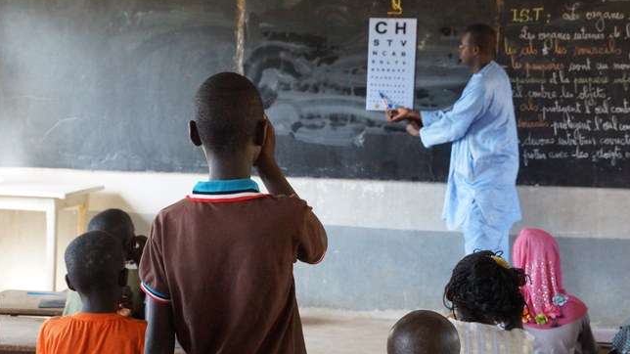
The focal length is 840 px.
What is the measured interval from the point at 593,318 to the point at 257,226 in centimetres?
393

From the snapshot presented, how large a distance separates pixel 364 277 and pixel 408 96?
3.72ft

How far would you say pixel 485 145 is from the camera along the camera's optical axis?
4493mm

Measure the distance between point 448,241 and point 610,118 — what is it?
1.16m

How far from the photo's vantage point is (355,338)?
4646 mm

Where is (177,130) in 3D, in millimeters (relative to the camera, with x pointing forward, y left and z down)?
(5204, 857, -290)

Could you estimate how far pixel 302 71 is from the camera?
5081mm

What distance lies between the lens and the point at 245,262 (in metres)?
1.50

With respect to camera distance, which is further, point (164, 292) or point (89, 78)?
point (89, 78)

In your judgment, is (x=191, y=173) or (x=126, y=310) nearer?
(x=126, y=310)

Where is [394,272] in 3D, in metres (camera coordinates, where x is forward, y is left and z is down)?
(5.10, -0.49, 0.58)

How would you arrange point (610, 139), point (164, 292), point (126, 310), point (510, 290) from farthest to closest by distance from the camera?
point (610, 139) → point (126, 310) → point (510, 290) → point (164, 292)

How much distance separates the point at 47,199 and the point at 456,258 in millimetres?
2453

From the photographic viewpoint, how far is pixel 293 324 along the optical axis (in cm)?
159

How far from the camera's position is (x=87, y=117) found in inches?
208

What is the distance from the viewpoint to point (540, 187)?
193 inches

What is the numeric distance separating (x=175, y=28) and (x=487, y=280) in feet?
11.6

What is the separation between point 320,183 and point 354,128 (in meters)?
0.40

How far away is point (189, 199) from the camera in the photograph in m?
1.55

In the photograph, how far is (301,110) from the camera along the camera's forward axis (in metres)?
5.11

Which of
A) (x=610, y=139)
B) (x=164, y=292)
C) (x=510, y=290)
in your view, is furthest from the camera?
(x=610, y=139)

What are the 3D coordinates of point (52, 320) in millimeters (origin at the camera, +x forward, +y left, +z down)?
(2099, 666, 363)

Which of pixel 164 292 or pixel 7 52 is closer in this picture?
pixel 164 292
